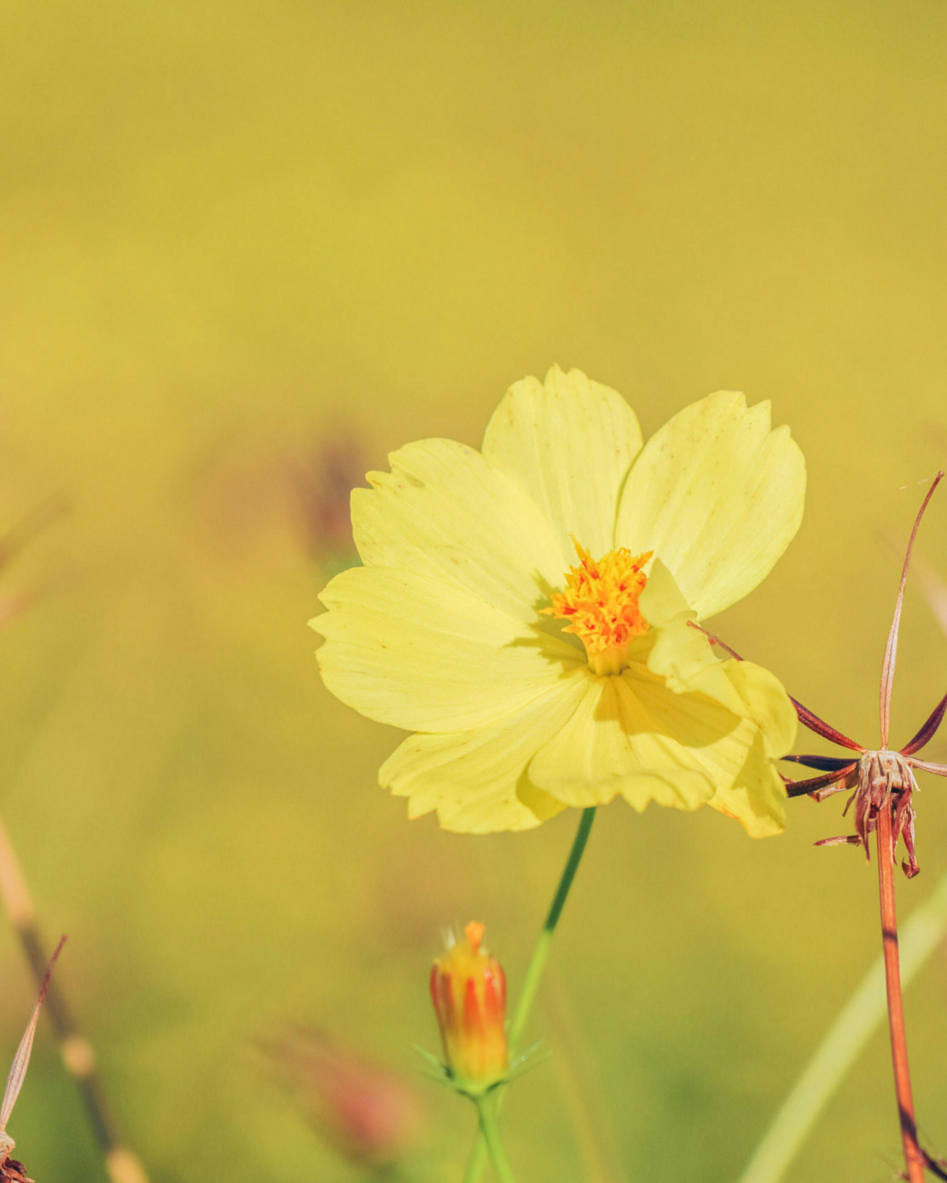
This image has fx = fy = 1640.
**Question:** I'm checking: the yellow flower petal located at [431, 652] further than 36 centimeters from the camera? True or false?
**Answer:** False.

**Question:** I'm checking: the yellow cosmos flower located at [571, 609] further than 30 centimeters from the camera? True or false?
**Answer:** False.

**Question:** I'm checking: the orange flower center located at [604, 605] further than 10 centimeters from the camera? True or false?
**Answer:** True.

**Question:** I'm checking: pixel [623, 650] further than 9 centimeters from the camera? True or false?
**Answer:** True.

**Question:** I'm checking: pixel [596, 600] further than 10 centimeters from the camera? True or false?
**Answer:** True.

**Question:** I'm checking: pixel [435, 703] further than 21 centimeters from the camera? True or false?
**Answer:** False.

